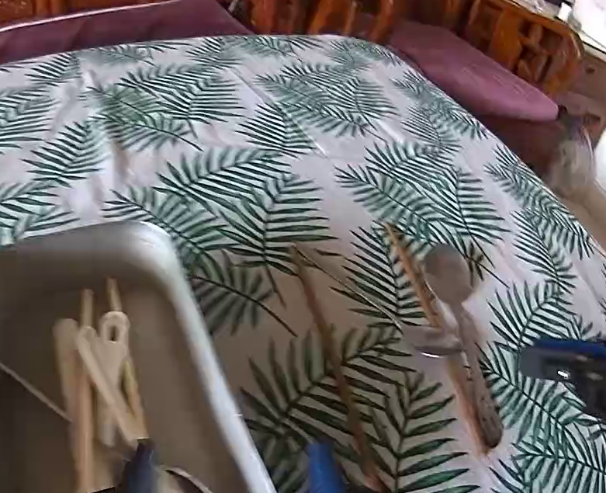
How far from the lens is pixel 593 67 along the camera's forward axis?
53.48 inches

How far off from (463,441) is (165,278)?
0.701 feet

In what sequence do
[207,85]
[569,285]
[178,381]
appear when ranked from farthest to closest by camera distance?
1. [207,85]
2. [569,285]
3. [178,381]

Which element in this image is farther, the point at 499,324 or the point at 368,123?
the point at 368,123

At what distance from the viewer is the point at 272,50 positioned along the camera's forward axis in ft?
2.147

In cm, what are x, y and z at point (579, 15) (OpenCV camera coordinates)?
(116.0, -100.2, 157.4)

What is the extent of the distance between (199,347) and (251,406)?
0.046 m

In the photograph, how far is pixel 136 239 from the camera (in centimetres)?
27.2

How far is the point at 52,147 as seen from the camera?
1.299 feet

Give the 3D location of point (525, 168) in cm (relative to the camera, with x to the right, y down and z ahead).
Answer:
(29.5, -11.3, 58.1)

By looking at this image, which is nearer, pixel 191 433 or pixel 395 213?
pixel 191 433

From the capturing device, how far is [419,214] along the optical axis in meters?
0.432

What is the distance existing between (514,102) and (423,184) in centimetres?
82.1

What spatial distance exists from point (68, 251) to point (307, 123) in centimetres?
31.9

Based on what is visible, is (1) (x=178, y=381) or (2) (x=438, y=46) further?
(2) (x=438, y=46)

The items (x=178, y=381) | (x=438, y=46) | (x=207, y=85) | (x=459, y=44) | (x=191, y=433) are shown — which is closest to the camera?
(x=191, y=433)

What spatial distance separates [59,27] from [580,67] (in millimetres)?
1340

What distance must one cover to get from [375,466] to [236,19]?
3.512ft

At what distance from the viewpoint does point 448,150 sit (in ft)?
1.794

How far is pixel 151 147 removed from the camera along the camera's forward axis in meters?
0.420

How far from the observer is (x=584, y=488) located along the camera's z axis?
10.39 inches

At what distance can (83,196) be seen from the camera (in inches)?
13.93

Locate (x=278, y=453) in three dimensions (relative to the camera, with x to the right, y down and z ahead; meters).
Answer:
(-0.011, 0.111, 0.242)
